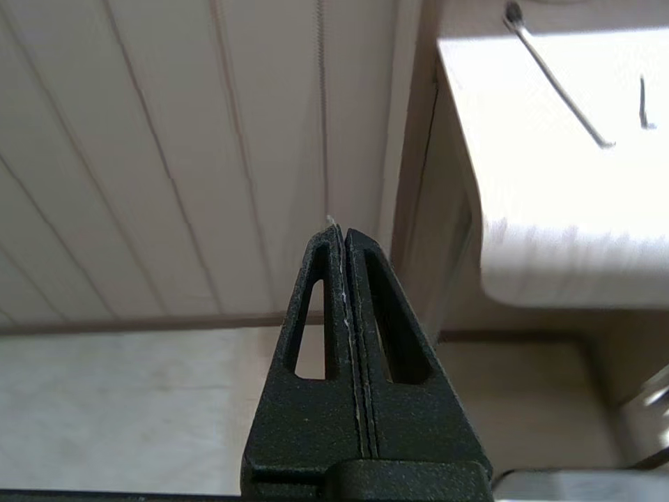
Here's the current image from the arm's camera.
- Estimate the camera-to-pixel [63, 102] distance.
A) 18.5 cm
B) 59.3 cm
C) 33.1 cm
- B
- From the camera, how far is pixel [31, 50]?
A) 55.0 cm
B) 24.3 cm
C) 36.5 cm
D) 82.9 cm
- A
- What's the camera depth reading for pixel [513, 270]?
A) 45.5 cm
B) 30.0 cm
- B
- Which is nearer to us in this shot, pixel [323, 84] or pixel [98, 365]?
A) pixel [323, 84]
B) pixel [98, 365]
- A
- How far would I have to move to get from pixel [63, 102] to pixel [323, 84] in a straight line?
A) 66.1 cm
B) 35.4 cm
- B
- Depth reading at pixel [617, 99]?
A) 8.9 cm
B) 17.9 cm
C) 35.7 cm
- C
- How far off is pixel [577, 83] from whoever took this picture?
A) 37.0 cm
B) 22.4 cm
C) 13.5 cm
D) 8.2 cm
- A
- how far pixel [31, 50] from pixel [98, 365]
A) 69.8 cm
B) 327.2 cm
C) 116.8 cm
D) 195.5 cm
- A
